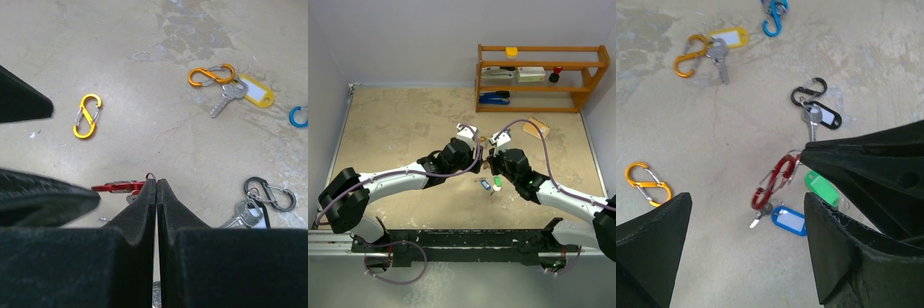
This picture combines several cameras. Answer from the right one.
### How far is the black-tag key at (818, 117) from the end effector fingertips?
I'd put it at 18.0 centimetres.

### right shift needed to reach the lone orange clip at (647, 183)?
Nope

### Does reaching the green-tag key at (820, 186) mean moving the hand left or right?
Looks like right.

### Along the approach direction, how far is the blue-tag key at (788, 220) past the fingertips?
4.8 centimetres from the fingertips.

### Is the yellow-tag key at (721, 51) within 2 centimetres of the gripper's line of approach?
Nope

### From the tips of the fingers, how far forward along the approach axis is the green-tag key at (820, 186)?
8.3 centimetres or so.

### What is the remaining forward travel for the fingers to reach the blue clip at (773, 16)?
24.2 centimetres.

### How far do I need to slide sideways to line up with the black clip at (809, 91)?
6.7 centimetres to the right, roughly.

